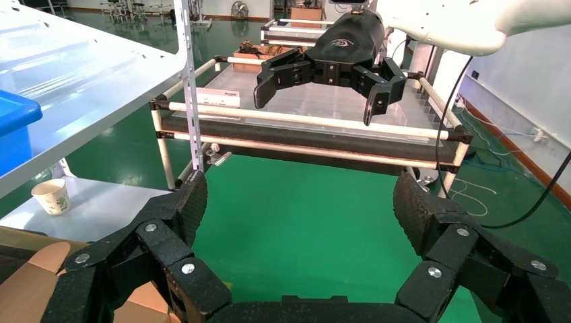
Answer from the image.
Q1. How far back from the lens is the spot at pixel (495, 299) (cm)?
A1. ~10.0 centimetres.

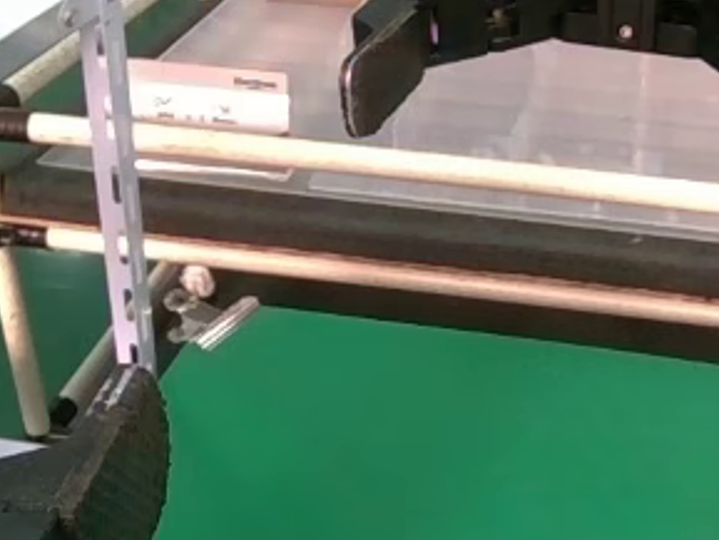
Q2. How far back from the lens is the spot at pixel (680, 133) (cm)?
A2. ~114.2 centimetres.

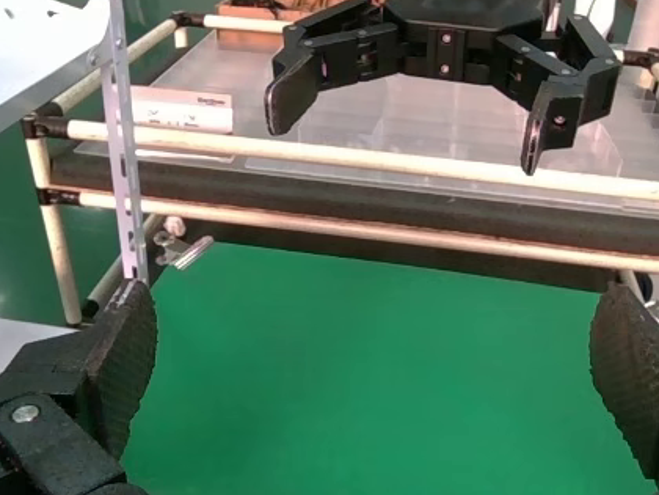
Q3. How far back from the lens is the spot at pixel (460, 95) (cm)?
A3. ~129.6 centimetres.

